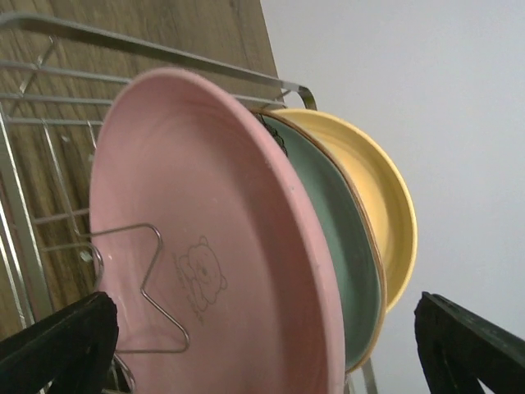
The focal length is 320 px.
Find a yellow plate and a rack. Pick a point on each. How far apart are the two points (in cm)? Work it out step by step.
Yellow plate: pixel (378, 180), depth ≈ 24.6 cm
Rack: pixel (52, 115), depth ≈ 23.4 cm
Difference in the image plane ≈ 24.9 cm
Depth difference = 24.6 − 23.4 = 1.2 cm
Total distance = √(difference in the image plane² + depth difference²) = √(24.9² + 1.2²) = 24.9 cm
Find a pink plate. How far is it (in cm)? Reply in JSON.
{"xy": [186, 164], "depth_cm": 16.0}
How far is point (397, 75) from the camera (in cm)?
45.0
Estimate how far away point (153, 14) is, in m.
0.332
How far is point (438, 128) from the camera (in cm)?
43.8
